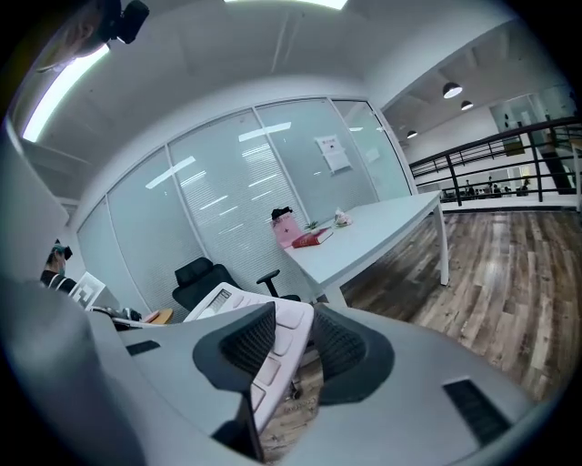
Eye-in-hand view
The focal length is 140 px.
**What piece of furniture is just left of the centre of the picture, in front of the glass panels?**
A black office chair.

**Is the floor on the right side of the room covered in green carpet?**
No, it isn't.

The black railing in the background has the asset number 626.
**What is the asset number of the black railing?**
626

**Looking at this photo, would you say point column 348, row 121 is nearer to the camera than the table at pixel column 381, row 227?**
nope

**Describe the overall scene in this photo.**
This is a wide, fisheye view of an office with frosted glass partitions and white tables. A gripper with dark pads is in the foreground, holding or hovering over a pale object with buttons. Bright ceiling lights shine above, and a black railing stands beyond the floor on the right.

